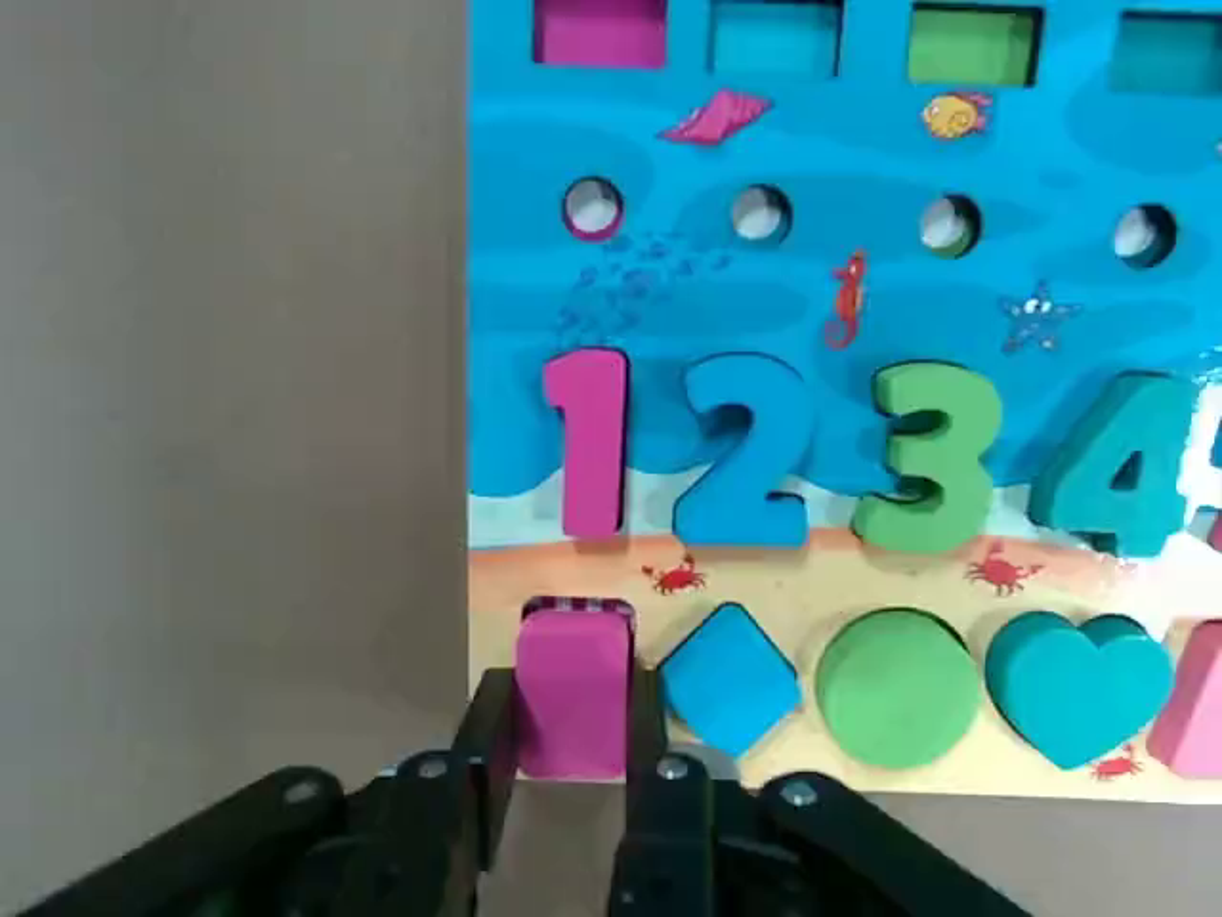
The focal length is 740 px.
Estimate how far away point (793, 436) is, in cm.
14.4
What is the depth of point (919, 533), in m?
0.15
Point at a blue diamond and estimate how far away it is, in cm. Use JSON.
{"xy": [726, 677], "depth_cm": 15.5}
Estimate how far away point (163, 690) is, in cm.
16.9
